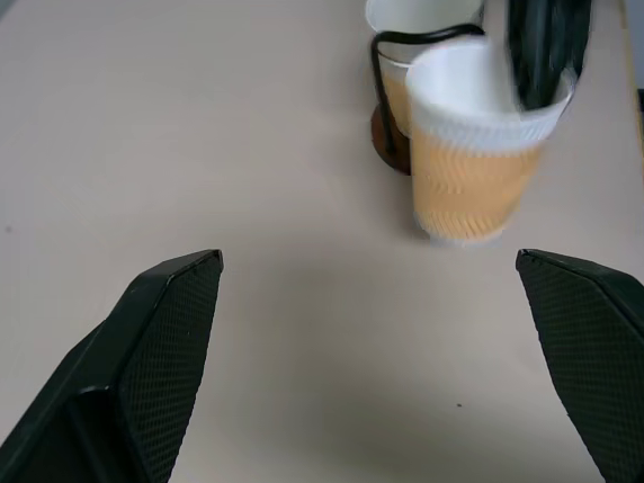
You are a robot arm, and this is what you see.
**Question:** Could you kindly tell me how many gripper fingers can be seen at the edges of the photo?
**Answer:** Two fingers

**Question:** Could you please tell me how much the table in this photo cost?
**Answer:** Can't tell from the photo

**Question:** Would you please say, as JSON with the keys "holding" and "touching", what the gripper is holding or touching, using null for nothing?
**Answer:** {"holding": null, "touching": null}

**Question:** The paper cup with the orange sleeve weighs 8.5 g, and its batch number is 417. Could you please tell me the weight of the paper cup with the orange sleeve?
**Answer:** 8.5 g

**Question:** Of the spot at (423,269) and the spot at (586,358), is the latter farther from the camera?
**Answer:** no

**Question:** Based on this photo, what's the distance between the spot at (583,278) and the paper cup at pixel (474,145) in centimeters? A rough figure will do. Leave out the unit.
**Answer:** 13

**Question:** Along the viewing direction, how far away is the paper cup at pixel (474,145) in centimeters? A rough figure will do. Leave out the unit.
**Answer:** 20

